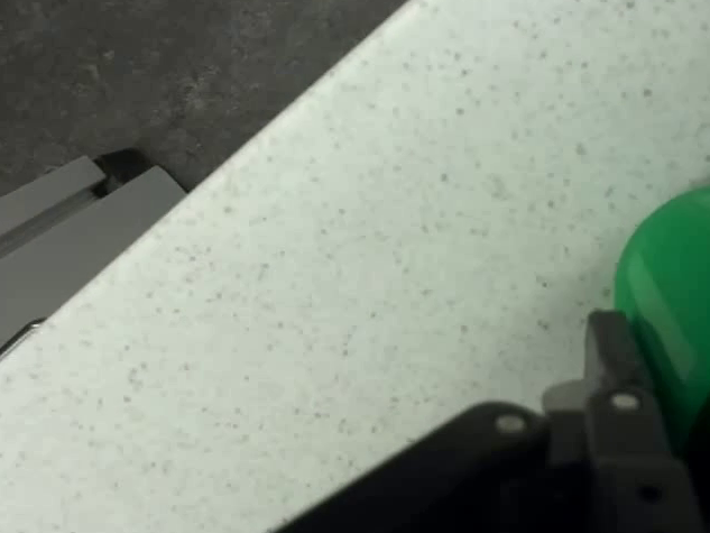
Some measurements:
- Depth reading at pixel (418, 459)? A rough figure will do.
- approximately 112 mm
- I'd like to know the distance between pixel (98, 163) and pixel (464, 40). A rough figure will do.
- approximately 1038 mm
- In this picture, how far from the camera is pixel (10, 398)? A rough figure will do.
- approximately 283 mm
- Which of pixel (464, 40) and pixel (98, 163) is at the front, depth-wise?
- pixel (464, 40)
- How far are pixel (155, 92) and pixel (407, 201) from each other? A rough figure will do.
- approximately 1063 mm
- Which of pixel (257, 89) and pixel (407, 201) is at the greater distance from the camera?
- pixel (257, 89)
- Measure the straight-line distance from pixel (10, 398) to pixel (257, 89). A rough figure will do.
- approximately 947 mm
